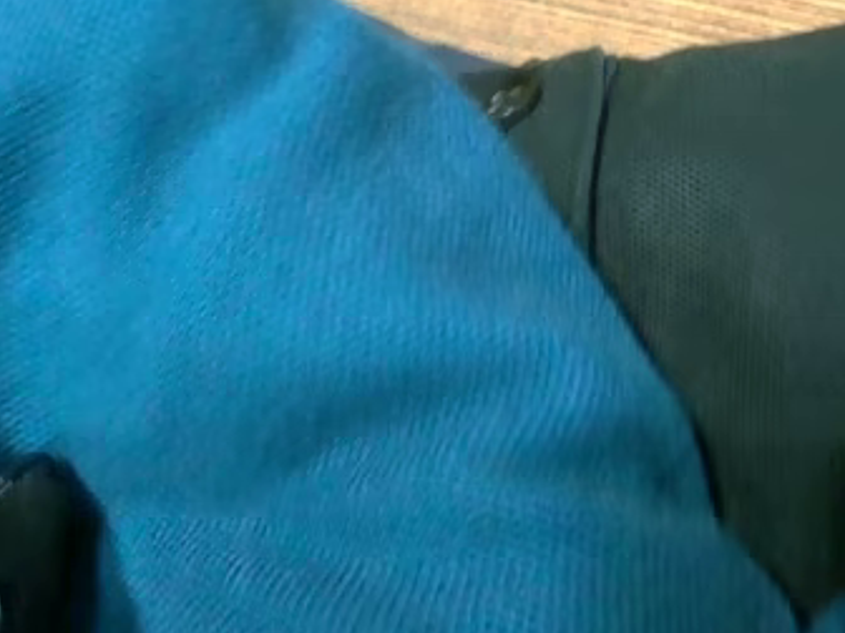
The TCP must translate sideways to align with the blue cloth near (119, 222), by 40 mm left.
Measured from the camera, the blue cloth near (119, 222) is 94 mm away.
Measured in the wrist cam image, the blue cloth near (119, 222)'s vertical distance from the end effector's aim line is 29 mm up.
